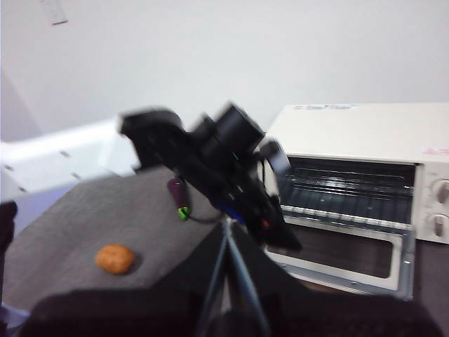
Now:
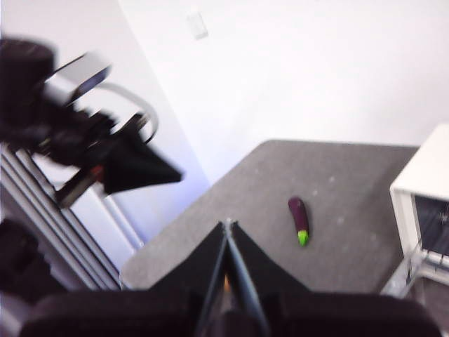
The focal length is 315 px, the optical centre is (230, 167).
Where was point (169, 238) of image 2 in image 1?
[33, 237]
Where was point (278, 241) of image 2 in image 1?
[160, 220]
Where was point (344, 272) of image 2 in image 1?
hidden
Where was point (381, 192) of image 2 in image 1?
hidden
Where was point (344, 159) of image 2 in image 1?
hidden
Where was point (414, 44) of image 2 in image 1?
[265, 45]
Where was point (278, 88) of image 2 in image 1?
[150, 79]
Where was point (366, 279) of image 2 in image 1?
hidden
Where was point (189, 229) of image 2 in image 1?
[58, 224]
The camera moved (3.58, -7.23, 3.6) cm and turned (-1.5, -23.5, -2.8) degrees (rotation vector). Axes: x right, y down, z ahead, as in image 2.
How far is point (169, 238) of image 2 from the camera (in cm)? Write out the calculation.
In image 1: (33, 237)
Lens distortion: small
With the camera's turn undone = (33, 237) rotated by (1.5, 23.5, 2.8) degrees = (181, 214)
Parallax in y = 214 - 238 = -24 px
Pixels from centre = 214 - 167 = 47 px
Depth = (focal length · move down - pixels from centre · move ahead) / parallax = (315 · (-7.23) - 47 · 3.6) / (-24) = (-2277.45 - 169.2) / (-24) = -2446.65 / (-24) = 101.9 cm
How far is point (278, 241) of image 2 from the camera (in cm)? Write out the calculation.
In image 1: (160, 220)
Lens distortion: small
With the camera's turn undone = (160, 220) rotated by (1.5, 23.5, 2.8) degrees = (289, 211)
Parallax in y = 211 - 241 = -30 px
Pixels from centre = 211 - 167 = 44 px
Depth = (focal length · move down - pixels from centre · move ahead) / parallax = (315 · (-7.23) - 44 · 3.6) / (-30) = (-2277.45 - 158.4) / (-30) = -2435.85 / (-30) = 81.2 cm
